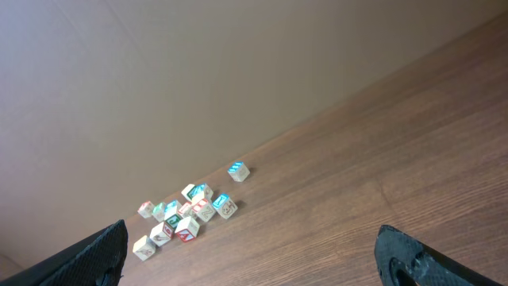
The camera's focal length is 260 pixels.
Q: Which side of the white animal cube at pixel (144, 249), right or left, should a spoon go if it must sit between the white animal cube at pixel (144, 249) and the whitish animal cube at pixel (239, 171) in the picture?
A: right
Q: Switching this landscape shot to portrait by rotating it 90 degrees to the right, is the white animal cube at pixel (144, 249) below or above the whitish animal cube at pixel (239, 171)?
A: above
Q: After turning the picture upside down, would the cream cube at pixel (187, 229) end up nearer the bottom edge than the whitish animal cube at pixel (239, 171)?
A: no
